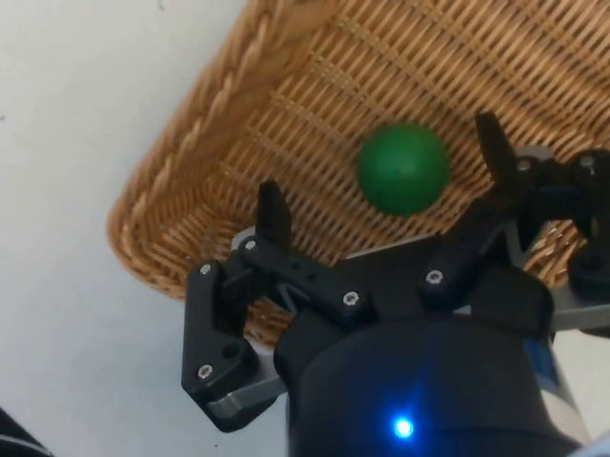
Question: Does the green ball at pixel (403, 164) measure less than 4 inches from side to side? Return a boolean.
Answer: True

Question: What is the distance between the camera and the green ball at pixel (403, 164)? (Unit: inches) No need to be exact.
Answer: 10 inches.

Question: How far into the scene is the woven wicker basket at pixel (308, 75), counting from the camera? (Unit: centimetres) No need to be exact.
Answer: 28 centimetres.

